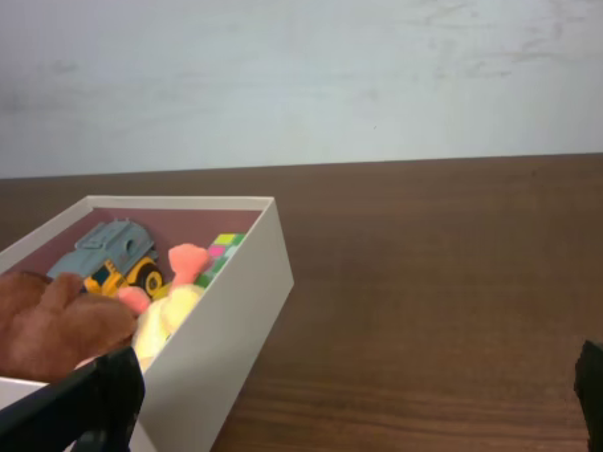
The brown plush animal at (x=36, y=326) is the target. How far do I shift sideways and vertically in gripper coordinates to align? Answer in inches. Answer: left 8 inches / down 4 inches
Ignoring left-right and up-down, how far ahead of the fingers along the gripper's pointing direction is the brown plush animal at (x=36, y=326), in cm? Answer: 14 centimeters
